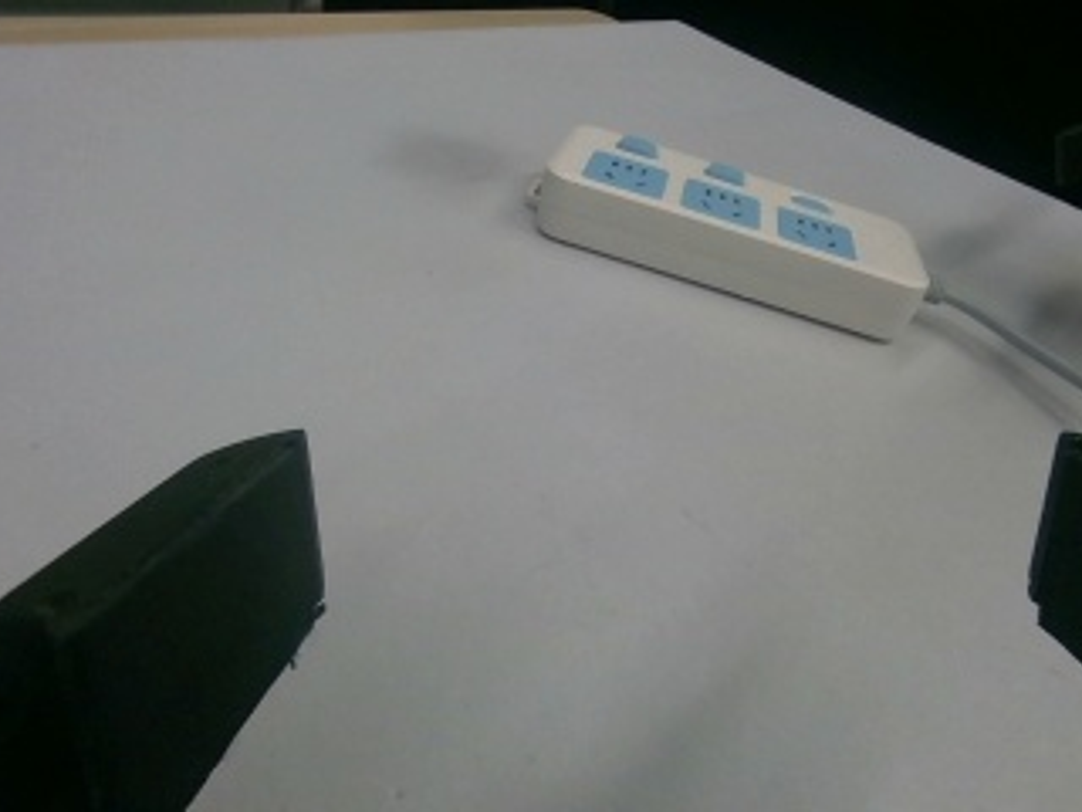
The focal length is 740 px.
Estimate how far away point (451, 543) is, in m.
0.189
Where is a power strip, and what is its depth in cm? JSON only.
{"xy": [647, 204], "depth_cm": 29.6}
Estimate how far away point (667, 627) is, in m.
0.186
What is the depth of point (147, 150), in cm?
29.3
